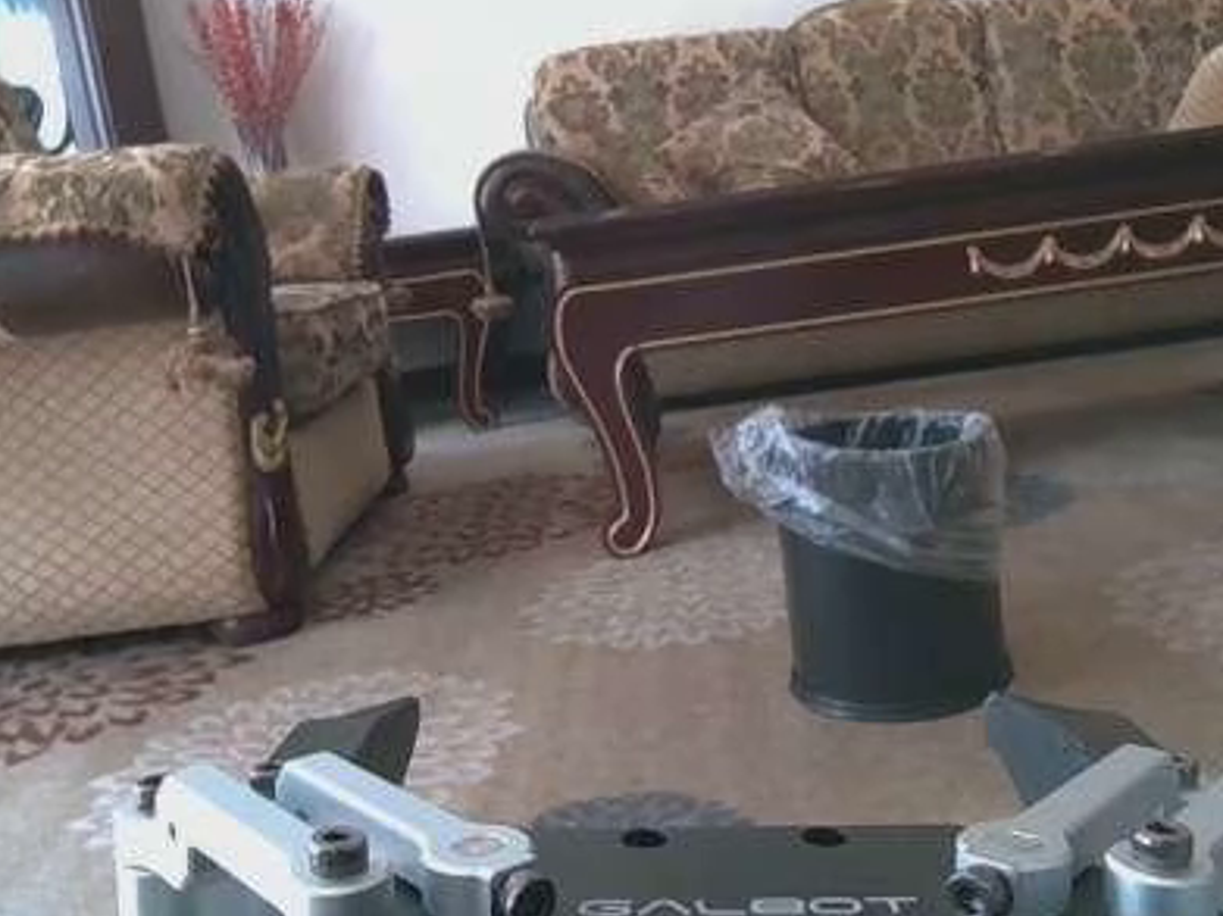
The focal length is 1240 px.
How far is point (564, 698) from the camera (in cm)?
136.1
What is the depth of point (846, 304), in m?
1.761
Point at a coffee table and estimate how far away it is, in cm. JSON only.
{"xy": [1108, 236], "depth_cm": 178.3}
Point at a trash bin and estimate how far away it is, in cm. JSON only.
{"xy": [886, 558], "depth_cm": 115.4}
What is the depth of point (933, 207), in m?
1.769
